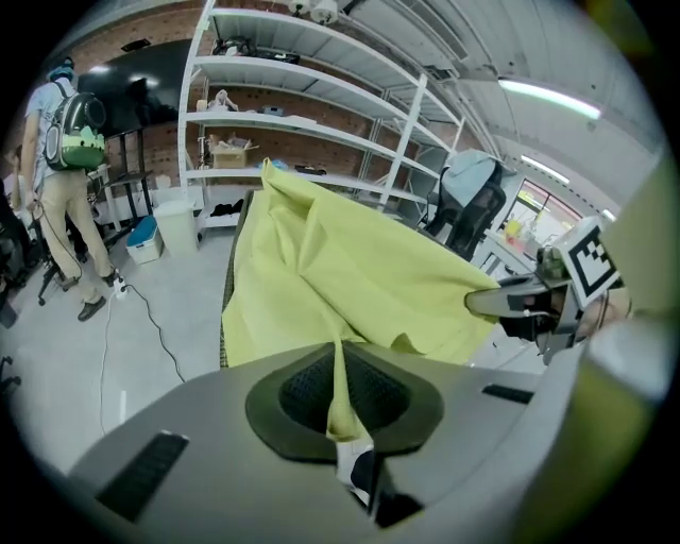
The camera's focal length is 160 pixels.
[request] Does this frame include the shelves? (Y/N)
[reply] Y
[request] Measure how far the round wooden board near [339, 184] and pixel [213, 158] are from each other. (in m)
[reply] Not visible
